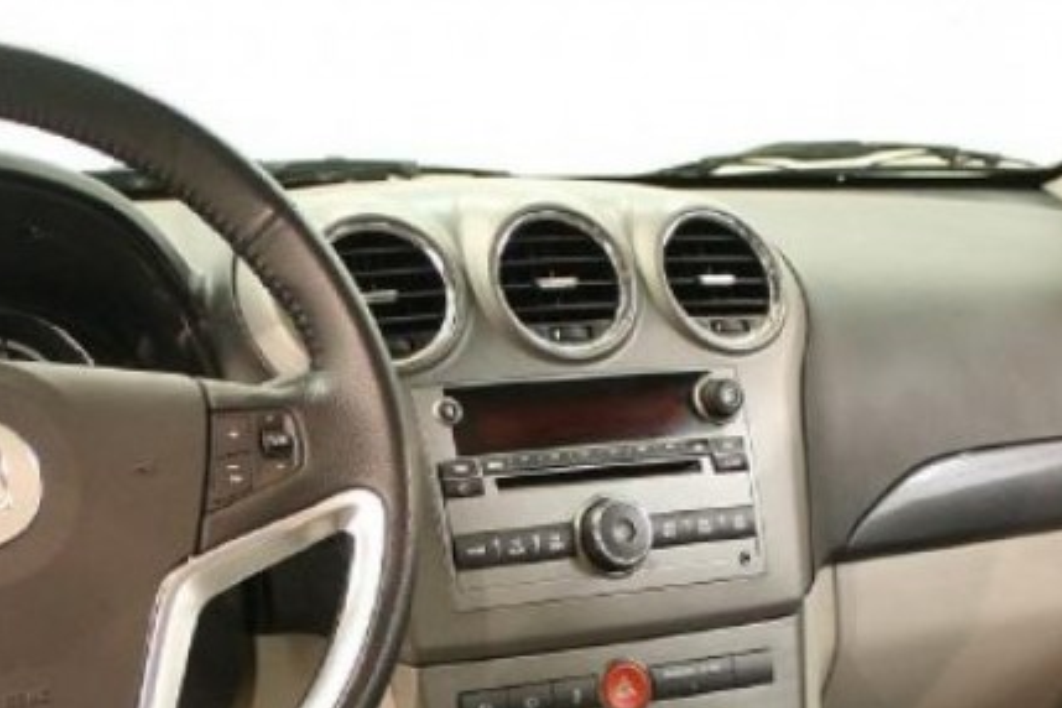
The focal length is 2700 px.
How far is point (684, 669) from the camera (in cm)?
148.8
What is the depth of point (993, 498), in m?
1.644
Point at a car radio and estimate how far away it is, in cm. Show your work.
Pixel: (595, 483)
Edge pixels: (439, 493), (751, 476)
Size in the image = sqrt((751 - 439)**2 + (493 - 476)**2) = 312 px
Actual size ~ 17.0 cm
Depth = focal length * actual size / size in the image = 2700 * 17.0 / 312 = 147.1 cm
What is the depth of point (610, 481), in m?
1.475
